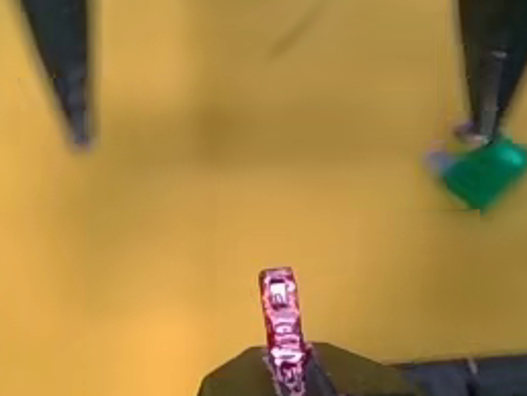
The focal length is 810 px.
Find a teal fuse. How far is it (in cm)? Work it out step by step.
Pixel: (484, 173)
Edge pixels: (450, 192), (504, 138)
Span in the image = sqrt((504 - 450)^2 + (192 - 138)^2) = 76 px
Actual span ≈ 1.8 cm
Distance = focal length * actual span / span in the image = 810 * 1.8 / 76 = 19.2 cm
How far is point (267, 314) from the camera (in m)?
0.105
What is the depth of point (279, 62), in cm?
19.6
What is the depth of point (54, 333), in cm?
17.1
